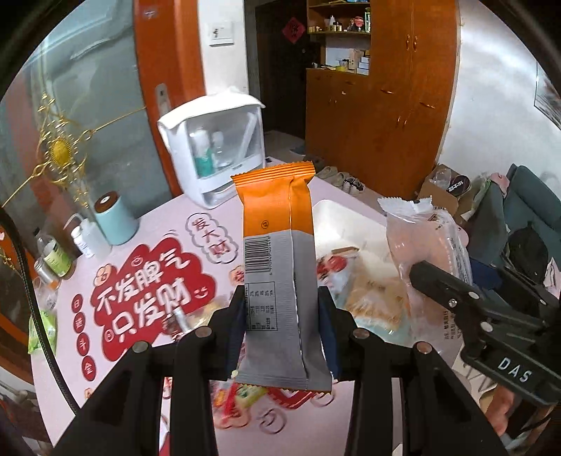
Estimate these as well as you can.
Q: What is the distance between the camera and pixel (308,293), in centimeters?
A: 11.5 cm
Q: Can you estimate how far pixel (199,301) is from pixel (338,375), in centimeters?
A: 39.4 cm
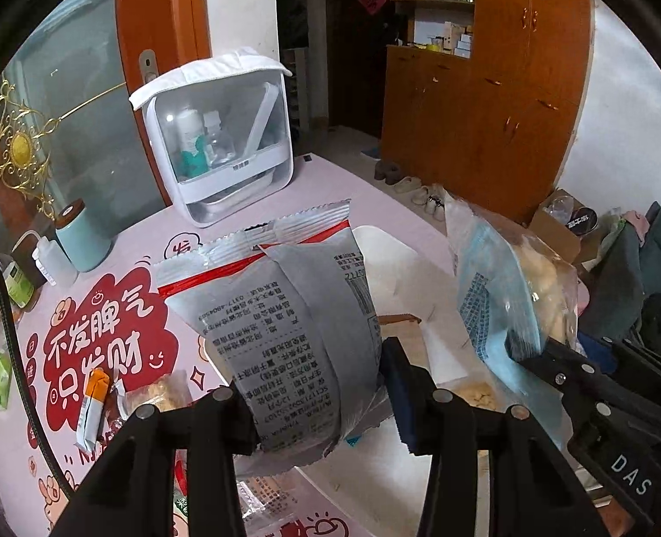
Q: What is the distance between the camera and pixel (211,118), in centimeters?
A: 37.5 cm
Q: Can you estimate how far pixel (133,312) is from pixel (244,249), in centimeters?
A: 38.6 cm
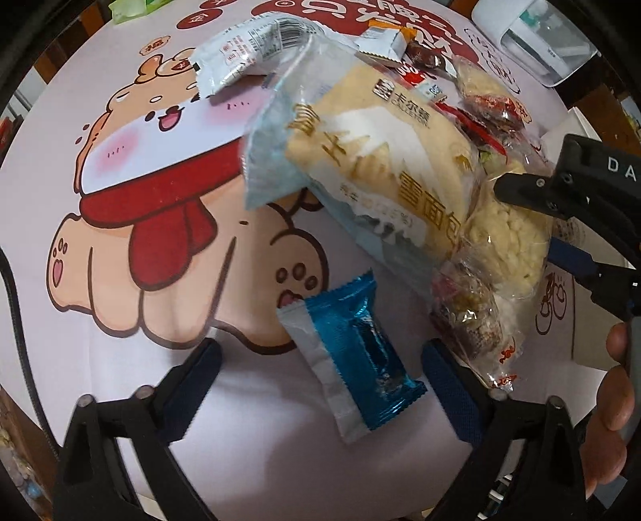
Q: What is the distance between the camera and pixel (367,395), in centimeters?
A: 10.5 cm
Q: Can you estimate how far pixel (367,395) is from pixel (112,221), in centimeters?
A: 17.6 cm
